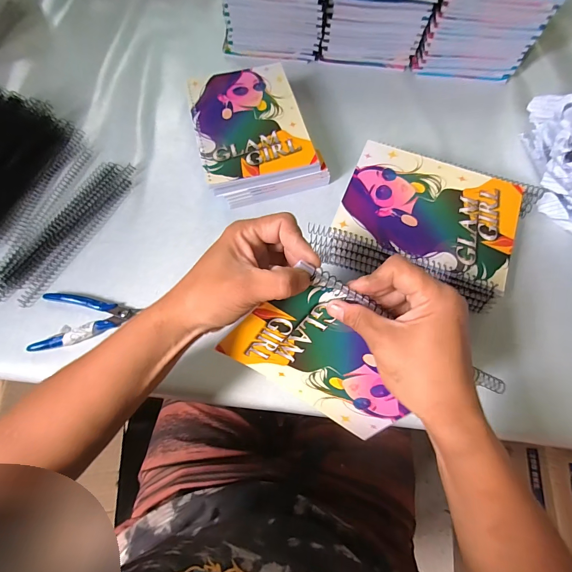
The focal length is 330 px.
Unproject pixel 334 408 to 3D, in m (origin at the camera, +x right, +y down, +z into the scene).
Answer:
(0.052, 0.130, 0.352)

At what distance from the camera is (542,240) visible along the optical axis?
1.423ft

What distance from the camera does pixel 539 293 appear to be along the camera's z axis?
410 millimetres

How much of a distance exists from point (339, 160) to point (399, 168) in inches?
4.27

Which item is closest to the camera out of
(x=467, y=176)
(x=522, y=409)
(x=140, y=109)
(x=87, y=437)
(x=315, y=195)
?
(x=87, y=437)

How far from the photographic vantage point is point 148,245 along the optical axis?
434 millimetres

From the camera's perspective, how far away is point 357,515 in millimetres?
405

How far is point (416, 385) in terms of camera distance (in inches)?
8.08

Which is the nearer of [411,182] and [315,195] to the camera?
[411,182]

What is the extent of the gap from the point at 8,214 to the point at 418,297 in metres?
0.547

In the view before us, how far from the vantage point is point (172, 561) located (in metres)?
0.246

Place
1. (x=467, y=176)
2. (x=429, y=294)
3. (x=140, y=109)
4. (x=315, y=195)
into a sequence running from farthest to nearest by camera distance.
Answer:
(x=140, y=109) → (x=315, y=195) → (x=467, y=176) → (x=429, y=294)

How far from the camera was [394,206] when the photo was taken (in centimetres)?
39.3

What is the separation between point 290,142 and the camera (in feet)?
1.436

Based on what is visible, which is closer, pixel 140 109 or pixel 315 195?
pixel 315 195

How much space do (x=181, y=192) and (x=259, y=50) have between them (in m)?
0.311

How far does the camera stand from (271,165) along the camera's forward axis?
42.8 centimetres

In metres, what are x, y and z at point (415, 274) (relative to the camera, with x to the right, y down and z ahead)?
(0.083, -0.007, 0.214)

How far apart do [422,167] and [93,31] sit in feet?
2.125

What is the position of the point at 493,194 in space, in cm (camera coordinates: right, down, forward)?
(24.7, -10.9, 39.4)

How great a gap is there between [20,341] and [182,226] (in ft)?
0.771

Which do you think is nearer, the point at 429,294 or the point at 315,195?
the point at 429,294

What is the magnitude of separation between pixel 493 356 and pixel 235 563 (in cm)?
33.8
